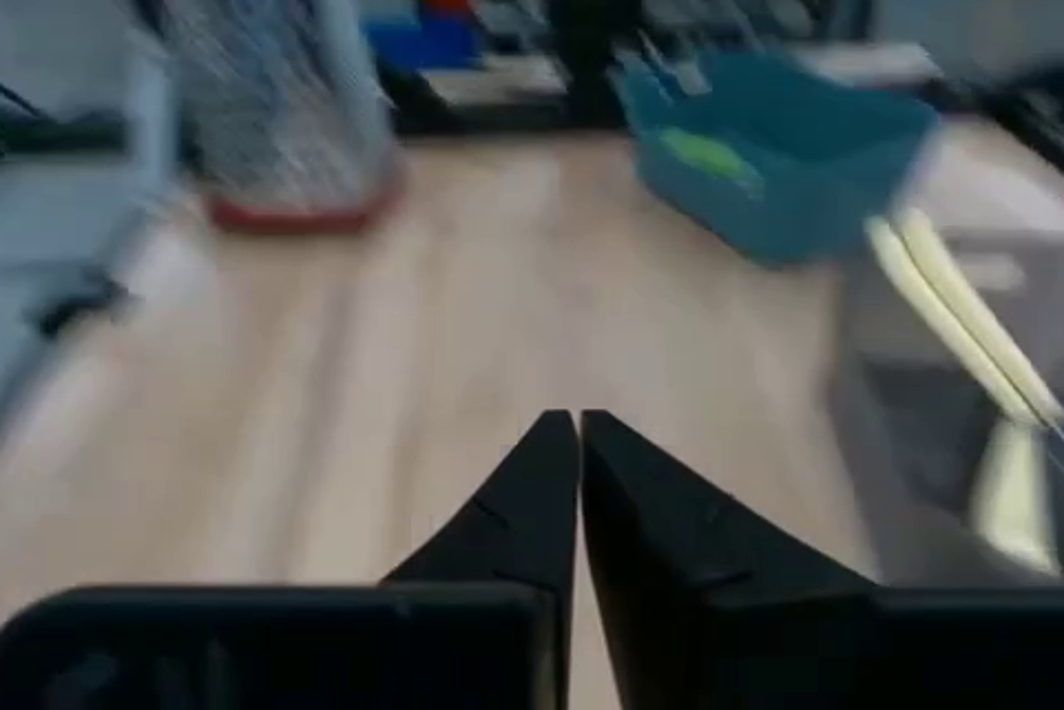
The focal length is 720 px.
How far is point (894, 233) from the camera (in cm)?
34.9
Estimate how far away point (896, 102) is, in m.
0.490
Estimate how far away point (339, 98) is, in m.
0.502
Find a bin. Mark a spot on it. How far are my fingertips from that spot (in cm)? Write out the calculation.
Where the fingertips would meet: pixel (575, 439), depth ≈ 10.9 cm
Bin: pixel (275, 76), depth ≈ 48.2 cm
Forward = object depth − fingertip depth = 48.2 − 10.9 = 37.3 cm
Right of the fingertips ≈ -16.5 cm
Down from the fingertips ≈ -18.0 cm
Distance = √(forward² + right² + down²) = √(37.3² + (-16.5)² + (-18.0)²) = 44.6 cm
